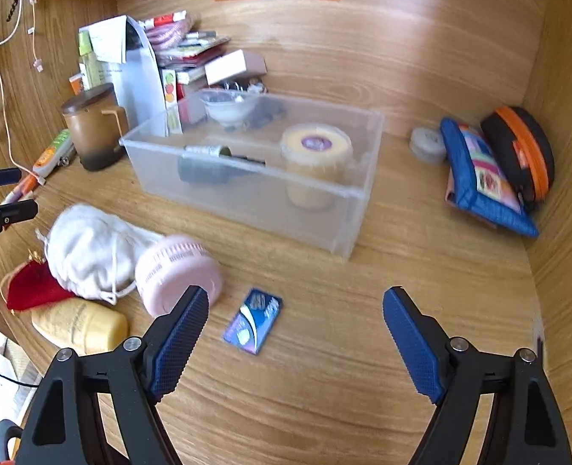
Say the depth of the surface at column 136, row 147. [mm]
Roughly 223 mm
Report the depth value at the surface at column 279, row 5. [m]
Roughly 0.291 m
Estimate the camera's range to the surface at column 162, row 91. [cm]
Roughly 32.8 cm
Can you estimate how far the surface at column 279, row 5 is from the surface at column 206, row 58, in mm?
Roughly 143 mm
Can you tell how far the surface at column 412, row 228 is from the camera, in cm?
Roughly 25.4 cm
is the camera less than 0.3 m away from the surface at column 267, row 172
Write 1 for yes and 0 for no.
1
